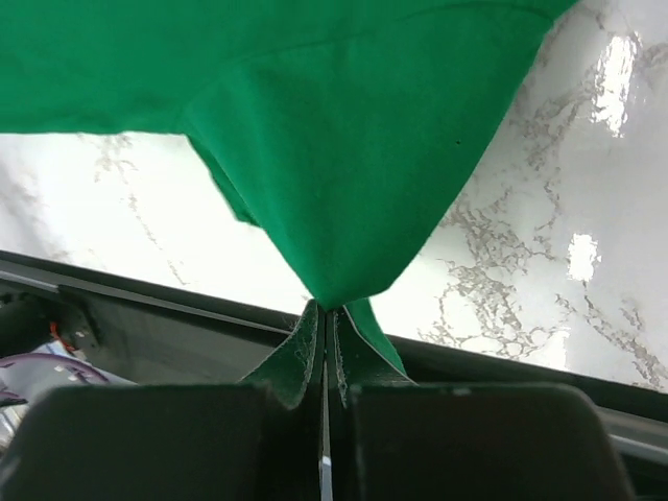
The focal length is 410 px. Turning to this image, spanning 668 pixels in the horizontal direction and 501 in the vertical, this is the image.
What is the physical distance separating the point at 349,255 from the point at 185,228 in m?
0.197

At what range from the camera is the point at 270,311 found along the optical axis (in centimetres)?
31.1

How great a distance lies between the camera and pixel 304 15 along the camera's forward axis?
0.185 m

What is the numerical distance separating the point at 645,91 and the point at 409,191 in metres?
0.094

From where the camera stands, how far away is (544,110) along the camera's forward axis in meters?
0.169

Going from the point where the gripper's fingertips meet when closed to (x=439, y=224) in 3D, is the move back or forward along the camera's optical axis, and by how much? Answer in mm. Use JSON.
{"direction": "forward", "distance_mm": 65}

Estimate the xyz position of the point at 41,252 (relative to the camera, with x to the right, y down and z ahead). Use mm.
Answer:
(-315, 1, 438)

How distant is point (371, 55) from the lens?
17.9 cm

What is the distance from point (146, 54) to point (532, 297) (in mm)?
249

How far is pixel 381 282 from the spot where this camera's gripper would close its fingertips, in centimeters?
2.3

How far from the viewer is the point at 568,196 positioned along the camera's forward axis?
18.0 cm

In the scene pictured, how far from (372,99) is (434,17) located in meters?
0.040

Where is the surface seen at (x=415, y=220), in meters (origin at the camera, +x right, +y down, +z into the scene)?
(0.034, -0.013, 0.166)

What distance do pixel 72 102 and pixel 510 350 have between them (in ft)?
1.040

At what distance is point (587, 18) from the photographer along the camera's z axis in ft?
0.488

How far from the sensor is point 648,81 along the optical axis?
14.9 cm

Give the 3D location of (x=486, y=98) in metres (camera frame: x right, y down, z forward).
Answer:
(0.064, -0.063, 0.167)

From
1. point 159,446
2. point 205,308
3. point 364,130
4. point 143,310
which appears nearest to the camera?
point 159,446

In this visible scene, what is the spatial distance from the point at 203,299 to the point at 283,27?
0.746ft

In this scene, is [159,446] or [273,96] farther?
[273,96]

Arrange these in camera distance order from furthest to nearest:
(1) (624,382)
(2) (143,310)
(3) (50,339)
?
(3) (50,339), (2) (143,310), (1) (624,382)

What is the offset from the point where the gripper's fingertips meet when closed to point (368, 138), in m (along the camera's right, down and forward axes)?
(0.018, -0.069, 0.025)

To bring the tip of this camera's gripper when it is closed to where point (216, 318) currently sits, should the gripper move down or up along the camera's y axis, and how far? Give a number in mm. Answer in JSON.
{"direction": "down", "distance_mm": 37}

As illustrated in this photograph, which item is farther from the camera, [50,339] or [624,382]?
[50,339]

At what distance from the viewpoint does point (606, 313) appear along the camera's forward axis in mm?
197

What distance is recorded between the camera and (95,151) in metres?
0.314
